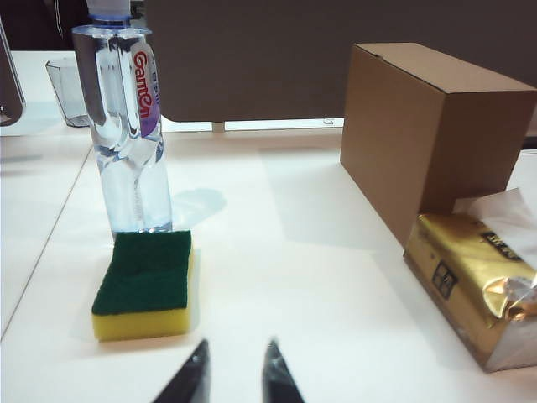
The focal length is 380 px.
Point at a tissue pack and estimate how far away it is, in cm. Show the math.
Position in the image: (476, 279)
Edges: (444, 313), (520, 259)
Span in the image = √((520 − 444)² + (313 − 259)²) = 93 px
Actual span ≈ 7.4 cm
Distance = focal length × actual span ÷ span in the image = 380 × 7.4 ÷ 93 = 30.2 cm
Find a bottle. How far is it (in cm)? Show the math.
Position in the image: (114, 54)
Edges: (90, 121), (158, 111)
Span in the image = √((158 − 90)² + (121 − 111)²) = 69 px
Actual span ≈ 5.7 cm
Distance = focal length × actual span ÷ span in the image = 380 × 5.7 ÷ 69 = 31.4 cm
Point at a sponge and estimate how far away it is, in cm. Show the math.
Position in the image: (143, 301)
Edges: (100, 287), (187, 284)
Span in the image = √((187 − 100)² + (287 − 284)²) = 87 px
Actual span ≈ 6.8 cm
Distance = focal length × actual span ÷ span in the image = 380 × 6.8 ÷ 87 = 29.7 cm
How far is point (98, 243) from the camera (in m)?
0.402
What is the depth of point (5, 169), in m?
0.535
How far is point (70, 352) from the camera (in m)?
0.289
